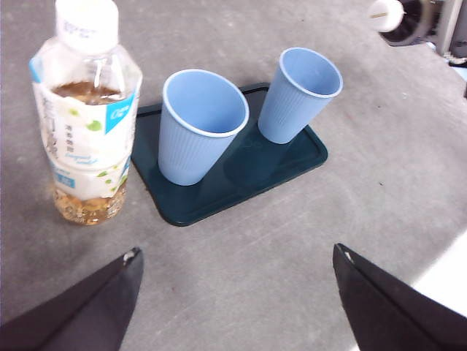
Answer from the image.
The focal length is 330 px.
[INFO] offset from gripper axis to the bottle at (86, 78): 3 in left, 2 in up
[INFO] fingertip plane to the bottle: 4 in
